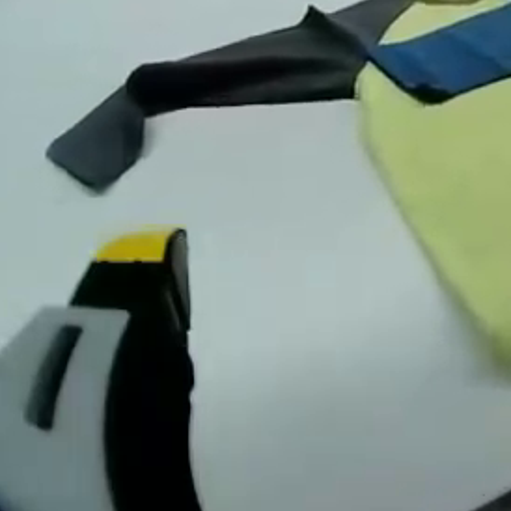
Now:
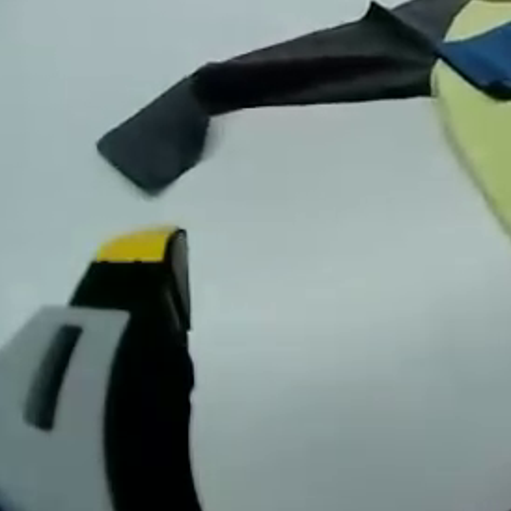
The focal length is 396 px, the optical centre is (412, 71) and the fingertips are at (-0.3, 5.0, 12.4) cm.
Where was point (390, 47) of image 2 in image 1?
[322, 50]
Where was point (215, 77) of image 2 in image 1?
[149, 78]
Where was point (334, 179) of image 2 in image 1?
[254, 180]
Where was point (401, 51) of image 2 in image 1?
[333, 54]
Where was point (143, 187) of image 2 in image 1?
[89, 185]
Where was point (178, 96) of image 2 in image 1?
[119, 97]
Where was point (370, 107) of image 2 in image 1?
[295, 109]
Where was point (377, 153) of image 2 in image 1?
[296, 155]
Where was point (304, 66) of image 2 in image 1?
[235, 68]
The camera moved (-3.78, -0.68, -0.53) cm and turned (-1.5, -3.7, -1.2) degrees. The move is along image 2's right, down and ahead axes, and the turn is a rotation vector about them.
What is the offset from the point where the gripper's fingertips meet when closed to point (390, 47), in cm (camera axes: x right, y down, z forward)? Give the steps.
In image 1: (322, 50)
Lens distortion: small
With the camera's turn undone = (322, 50) rotated by (1.5, 3.7, 1.2) degrees = (349, 38)
Shift in x = 349 - 390 = -41 px
Pixels from centre = 349 - 412 = -63 px
Depth = (focal length * move right - pixels from centre * move ahead) / shift = (396 * (-3.78) - (-63) * (-0.53)) / (-41) = (-1496.88 - 33.39) / (-41) = -1530.27 / (-41) = 37.3 cm
Right of the camera = (x - centre x) * depth / focal length = (390 - 412) * 37.3 / 396 = -2.1 cm
Down from the camera = (y - centre y) * depth / focal length = (47 - 71) * 37.3 / 396 = -2.3 cm
From the fingertips = (right, down, depth) - fingertips = (-2.1, -2.3, 37.3) - (-0.3, 5.0, 12.4) = (-1.8, -7.3, 24.9) cm
Between the fingers? no
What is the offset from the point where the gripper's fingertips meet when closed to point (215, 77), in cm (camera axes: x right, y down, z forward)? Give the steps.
In image 1: (149, 78)
Lens distortion: too large to triangulate
Estimated depth ~ 28.5 cm
Right of the camera ~ -15.6 cm
Down from the camera ~ 0.5 cm
From the fingertips = (right, down, depth) - fingertips = (-15.6, 0.5, 28.5) - (-0.3, 5.0, 12.4) = (-15.3, -4.5, 16.1) cm
Between the fingers? no
